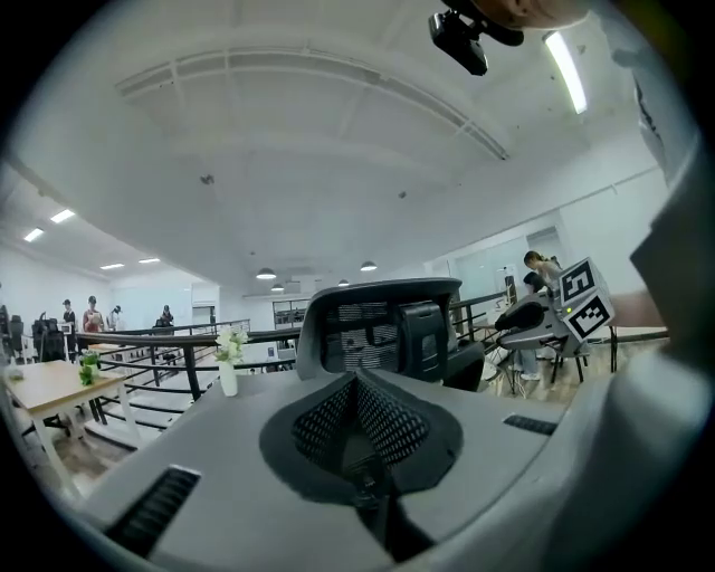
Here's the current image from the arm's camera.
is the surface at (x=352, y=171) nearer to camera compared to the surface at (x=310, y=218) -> Yes
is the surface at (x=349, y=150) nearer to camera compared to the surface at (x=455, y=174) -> Yes
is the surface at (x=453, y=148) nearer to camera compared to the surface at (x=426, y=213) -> Yes
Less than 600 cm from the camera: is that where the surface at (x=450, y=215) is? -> Yes
